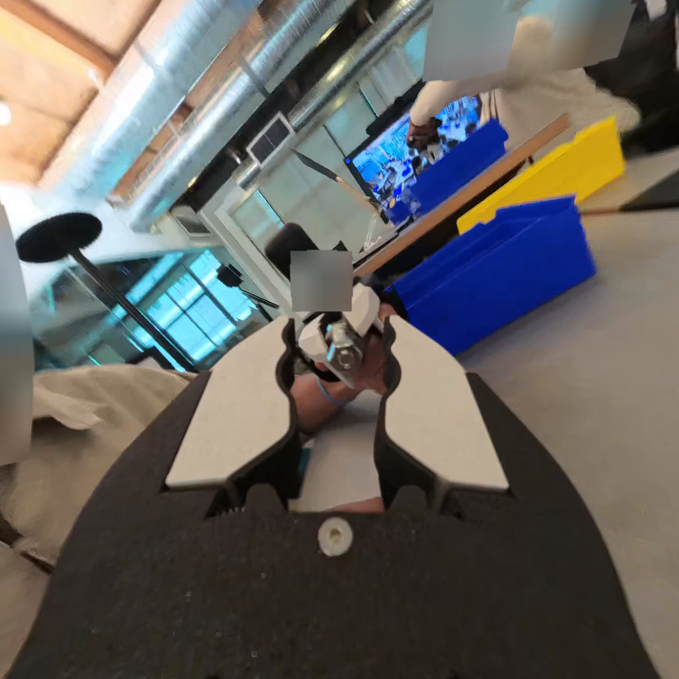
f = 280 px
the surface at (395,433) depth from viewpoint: 2.8 inches
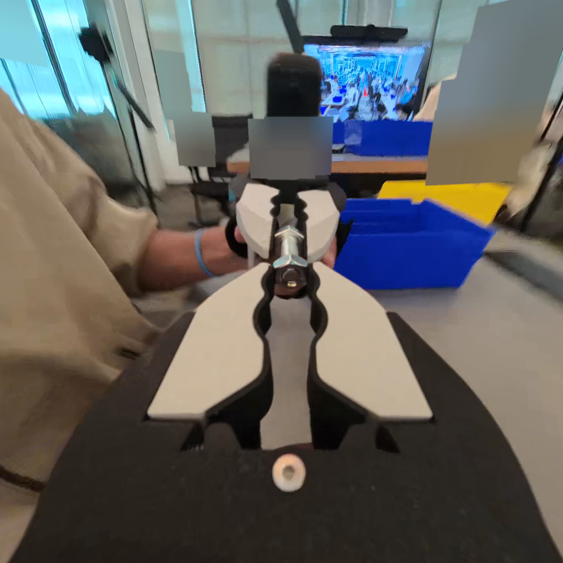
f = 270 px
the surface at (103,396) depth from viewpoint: 2.7 inches
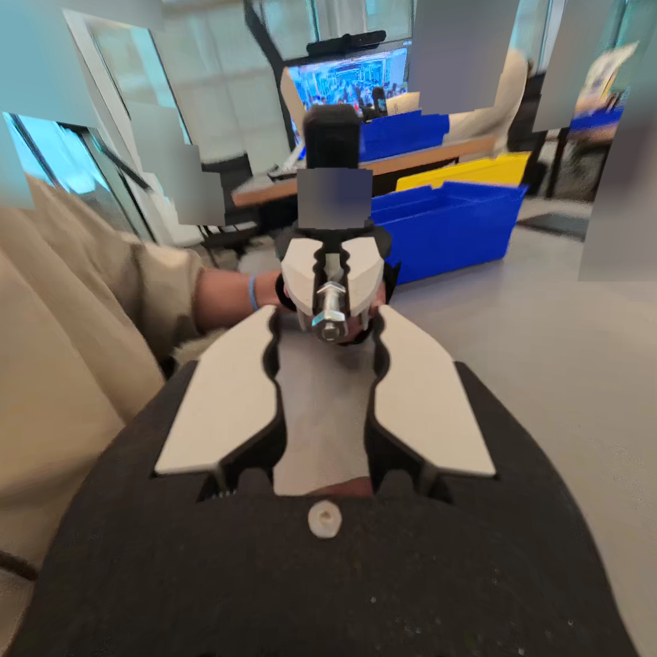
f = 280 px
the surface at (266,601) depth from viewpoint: 1.6 inches
